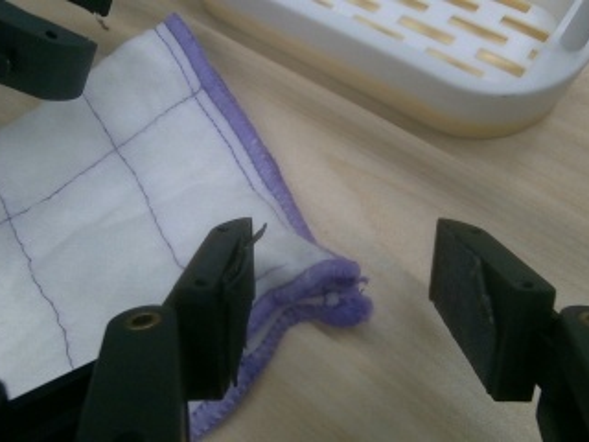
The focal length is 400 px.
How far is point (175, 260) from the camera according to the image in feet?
0.43

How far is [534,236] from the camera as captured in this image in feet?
0.41

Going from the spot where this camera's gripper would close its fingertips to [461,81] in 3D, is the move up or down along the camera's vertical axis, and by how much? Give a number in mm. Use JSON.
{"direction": "up", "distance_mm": 49}

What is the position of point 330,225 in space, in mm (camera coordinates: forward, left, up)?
(137, -12, -2)

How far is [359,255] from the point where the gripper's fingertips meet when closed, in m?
0.02

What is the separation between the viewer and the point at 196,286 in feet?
0.23

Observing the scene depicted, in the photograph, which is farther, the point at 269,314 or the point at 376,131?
the point at 376,131

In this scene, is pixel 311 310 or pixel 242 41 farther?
pixel 242 41

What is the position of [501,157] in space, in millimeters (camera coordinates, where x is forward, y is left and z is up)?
(137, -72, 22)

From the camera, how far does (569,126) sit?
138 mm

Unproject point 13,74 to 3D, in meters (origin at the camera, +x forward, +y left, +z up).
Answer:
(0.119, 0.082, 0.043)

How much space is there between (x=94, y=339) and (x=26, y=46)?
0.09 metres

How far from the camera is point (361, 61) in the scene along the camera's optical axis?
14.0 cm

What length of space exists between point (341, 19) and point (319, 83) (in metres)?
0.03

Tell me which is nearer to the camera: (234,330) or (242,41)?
(234,330)

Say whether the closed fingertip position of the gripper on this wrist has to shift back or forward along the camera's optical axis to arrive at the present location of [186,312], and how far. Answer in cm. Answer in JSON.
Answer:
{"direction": "back", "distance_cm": 4.3}

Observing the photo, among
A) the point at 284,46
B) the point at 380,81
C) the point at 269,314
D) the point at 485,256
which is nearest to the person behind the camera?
the point at 485,256

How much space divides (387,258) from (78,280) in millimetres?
108

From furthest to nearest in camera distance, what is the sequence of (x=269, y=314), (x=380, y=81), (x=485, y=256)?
1. (x=380, y=81)
2. (x=269, y=314)
3. (x=485, y=256)

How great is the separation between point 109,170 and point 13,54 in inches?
1.87

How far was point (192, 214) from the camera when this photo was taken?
141mm

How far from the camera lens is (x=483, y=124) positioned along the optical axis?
0.13m

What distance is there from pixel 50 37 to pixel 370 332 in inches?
5.06

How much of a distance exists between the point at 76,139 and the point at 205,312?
122mm

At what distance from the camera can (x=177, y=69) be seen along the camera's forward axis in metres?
0.15

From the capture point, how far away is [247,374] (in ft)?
0.40

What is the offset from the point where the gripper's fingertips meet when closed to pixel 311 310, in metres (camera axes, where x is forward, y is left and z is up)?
(0.011, 0.007, -0.021)
